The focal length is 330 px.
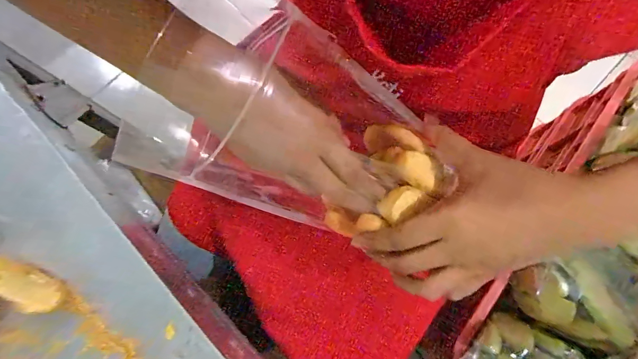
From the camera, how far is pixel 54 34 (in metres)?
0.79

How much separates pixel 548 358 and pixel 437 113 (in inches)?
13.29

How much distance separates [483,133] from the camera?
0.861 feet

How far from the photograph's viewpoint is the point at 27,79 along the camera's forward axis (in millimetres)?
547

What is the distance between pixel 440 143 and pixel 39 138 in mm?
1138

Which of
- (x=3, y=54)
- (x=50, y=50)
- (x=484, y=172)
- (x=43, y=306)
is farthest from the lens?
(x=50, y=50)

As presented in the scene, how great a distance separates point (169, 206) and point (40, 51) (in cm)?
56.8

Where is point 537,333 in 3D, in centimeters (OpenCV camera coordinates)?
(26.3, 18.5, 40.8)

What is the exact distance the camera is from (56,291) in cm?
33.5

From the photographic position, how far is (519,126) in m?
0.25

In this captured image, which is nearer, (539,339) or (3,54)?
(539,339)

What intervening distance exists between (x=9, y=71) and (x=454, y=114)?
63.3cm

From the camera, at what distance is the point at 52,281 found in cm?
33.7

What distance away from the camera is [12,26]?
62.7 centimetres

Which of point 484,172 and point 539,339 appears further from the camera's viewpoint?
point 539,339

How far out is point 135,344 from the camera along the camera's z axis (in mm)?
338

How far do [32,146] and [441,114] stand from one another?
1.14m

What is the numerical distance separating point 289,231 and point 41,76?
532 millimetres

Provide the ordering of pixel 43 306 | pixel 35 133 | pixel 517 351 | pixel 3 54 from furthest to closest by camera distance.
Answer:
pixel 35 133 → pixel 3 54 → pixel 517 351 → pixel 43 306

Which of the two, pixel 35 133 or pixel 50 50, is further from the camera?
pixel 35 133

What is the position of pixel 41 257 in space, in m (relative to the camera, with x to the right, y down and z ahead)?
(-0.308, 0.087, 0.370)

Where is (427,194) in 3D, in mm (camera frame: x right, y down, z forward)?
(90, 12, 276)

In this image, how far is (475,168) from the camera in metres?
0.27
